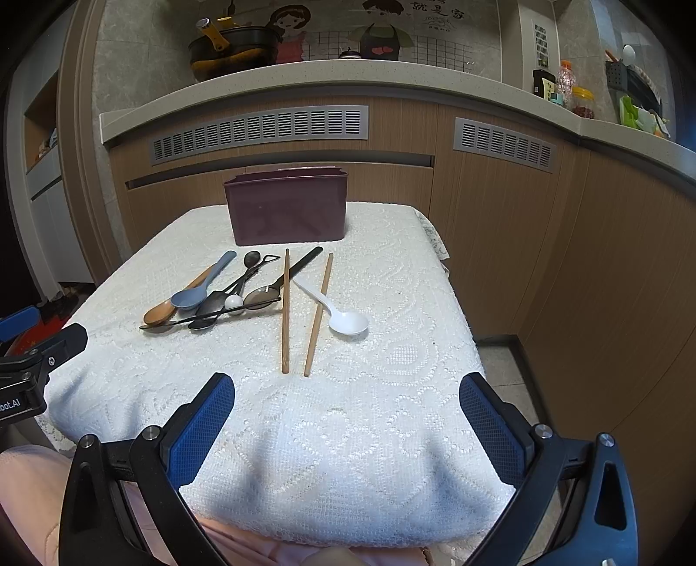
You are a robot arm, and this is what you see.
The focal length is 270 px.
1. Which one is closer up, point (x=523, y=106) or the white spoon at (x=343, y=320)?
The white spoon at (x=343, y=320), by the look of it.
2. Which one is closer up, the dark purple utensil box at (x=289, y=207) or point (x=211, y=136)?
The dark purple utensil box at (x=289, y=207), by the look of it.
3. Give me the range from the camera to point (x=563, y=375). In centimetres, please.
54.5 centimetres or so.
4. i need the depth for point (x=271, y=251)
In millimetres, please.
390 millimetres or so.
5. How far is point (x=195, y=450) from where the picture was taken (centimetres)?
Close to 6.9 centimetres.
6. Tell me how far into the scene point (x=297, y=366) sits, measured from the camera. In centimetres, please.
Somewhere near 21.9 centimetres.
